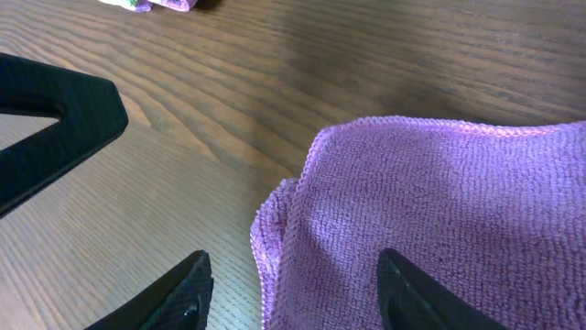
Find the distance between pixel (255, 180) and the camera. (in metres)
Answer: 0.191 metres
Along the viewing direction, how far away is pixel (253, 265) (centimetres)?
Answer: 17.8 centimetres
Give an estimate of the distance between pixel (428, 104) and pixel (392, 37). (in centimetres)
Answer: 5.0 centimetres
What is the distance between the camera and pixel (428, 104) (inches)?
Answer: 6.4 inches
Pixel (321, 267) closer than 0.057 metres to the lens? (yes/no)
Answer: no
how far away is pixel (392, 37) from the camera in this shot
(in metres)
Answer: 0.179 metres
